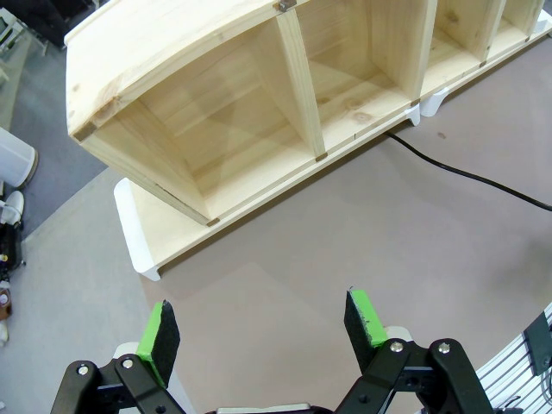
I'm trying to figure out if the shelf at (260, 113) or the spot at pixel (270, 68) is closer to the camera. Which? The spot at pixel (270, 68).
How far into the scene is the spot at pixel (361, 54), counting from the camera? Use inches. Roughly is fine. Around 19 in.
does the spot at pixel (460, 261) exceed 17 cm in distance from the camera Yes.
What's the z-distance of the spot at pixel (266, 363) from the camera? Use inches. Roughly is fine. Around 18 in.
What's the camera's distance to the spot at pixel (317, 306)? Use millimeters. Around 455 mm.
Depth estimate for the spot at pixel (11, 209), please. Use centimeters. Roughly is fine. Around 123 cm.
